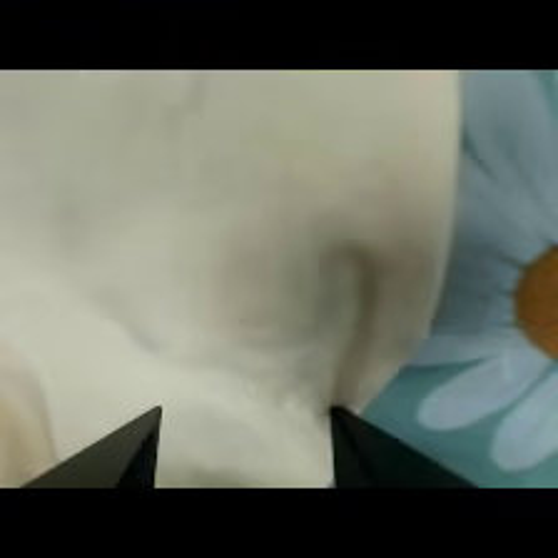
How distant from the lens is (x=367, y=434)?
168mm

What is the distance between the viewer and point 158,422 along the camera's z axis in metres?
0.181

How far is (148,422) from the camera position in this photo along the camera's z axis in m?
0.176

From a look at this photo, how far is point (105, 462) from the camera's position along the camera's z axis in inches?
5.70

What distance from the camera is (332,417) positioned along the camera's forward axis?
0.194m

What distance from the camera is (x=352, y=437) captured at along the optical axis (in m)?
0.171
